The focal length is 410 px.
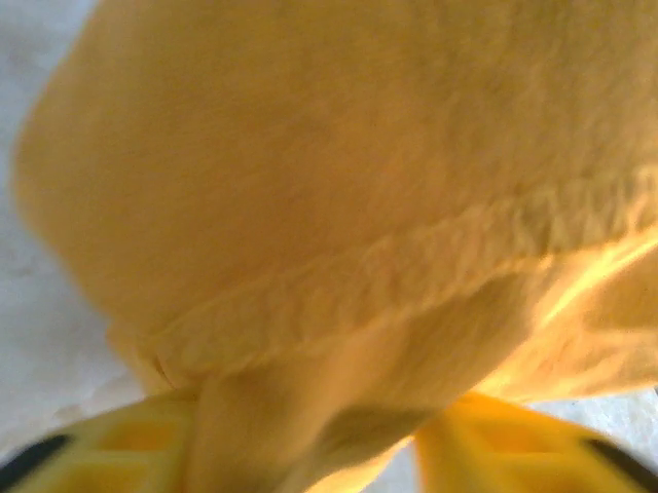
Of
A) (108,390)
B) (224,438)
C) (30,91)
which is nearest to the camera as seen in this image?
(224,438)

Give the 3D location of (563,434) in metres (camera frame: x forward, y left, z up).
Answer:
(0.065, -0.040, -0.030)

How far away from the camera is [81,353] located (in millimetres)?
188

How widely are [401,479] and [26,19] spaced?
14.21 inches

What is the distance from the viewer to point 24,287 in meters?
0.186

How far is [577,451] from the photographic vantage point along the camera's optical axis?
0.199ft

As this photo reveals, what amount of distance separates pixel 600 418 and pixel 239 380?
1.551ft

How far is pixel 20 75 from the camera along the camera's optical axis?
222mm

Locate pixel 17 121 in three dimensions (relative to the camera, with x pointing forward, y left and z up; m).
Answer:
(0.212, 0.161, 0.068)

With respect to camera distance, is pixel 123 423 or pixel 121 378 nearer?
pixel 123 423

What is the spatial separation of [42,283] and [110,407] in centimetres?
6.7

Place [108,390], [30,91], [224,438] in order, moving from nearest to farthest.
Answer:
1. [224,438]
2. [108,390]
3. [30,91]

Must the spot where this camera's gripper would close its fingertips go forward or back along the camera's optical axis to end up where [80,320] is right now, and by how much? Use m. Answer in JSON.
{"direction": "forward", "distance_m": 0.099}

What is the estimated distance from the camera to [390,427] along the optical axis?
76mm

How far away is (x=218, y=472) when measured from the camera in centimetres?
6.4

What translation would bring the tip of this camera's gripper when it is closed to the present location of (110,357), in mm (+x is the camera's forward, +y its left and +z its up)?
(100, 103, -18)

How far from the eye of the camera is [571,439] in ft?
0.210

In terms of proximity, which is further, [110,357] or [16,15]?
[16,15]

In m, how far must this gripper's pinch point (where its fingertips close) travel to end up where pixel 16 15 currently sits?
0.284

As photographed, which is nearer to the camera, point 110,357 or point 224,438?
point 224,438

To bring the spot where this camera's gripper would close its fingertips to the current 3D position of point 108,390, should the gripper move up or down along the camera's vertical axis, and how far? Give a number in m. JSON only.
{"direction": "down", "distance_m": 0.032}

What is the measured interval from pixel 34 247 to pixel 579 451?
0.740 feet

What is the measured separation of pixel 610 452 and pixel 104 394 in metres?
0.196

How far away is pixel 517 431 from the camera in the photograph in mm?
72

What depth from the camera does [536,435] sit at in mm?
69

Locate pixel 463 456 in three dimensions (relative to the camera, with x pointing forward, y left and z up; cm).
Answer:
(6.3, -2.2, -3.3)

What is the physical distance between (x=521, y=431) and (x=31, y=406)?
0.631 ft
